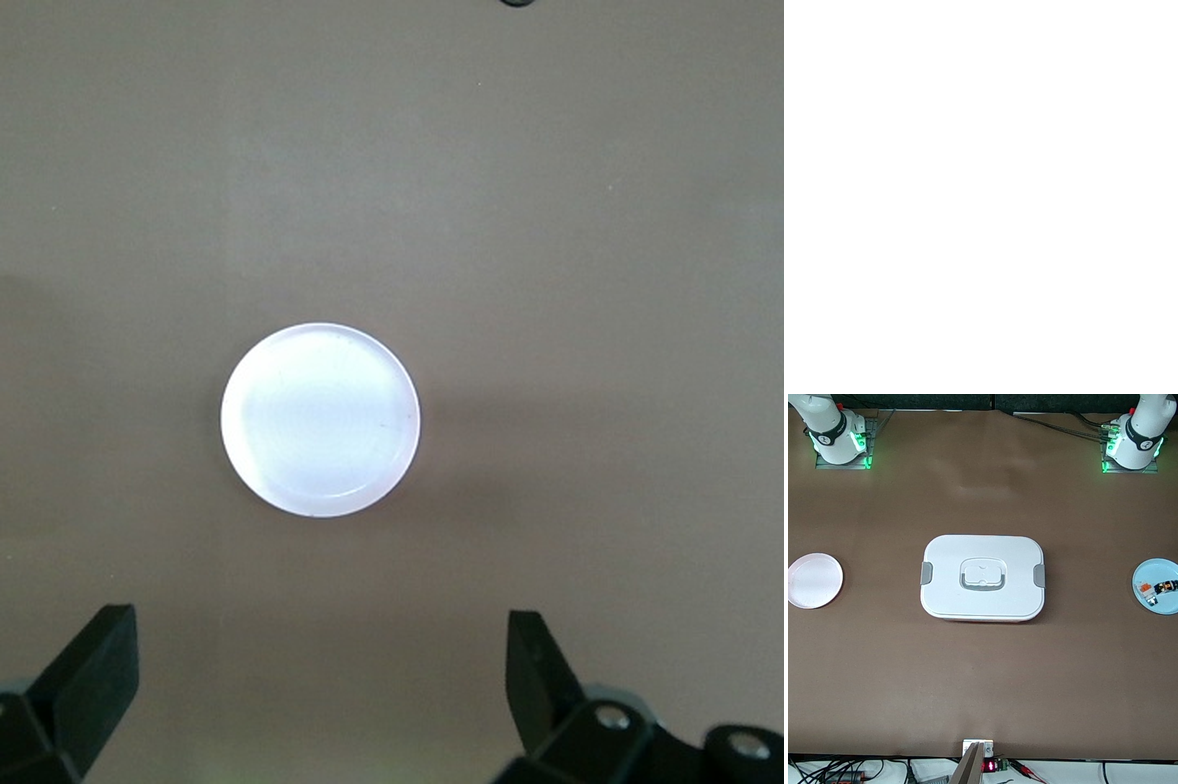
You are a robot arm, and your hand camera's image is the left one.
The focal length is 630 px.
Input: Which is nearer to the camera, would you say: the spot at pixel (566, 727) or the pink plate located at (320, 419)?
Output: It looks like the spot at pixel (566, 727) is nearer.
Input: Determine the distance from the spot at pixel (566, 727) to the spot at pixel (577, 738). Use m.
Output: Somewhere around 0.005m.
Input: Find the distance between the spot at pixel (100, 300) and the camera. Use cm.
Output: Close to 57.8cm.
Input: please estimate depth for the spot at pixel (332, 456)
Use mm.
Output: Maybe 609mm.
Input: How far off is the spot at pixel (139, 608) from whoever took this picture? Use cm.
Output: Maybe 62.8cm.
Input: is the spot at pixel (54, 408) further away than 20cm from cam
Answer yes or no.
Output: yes
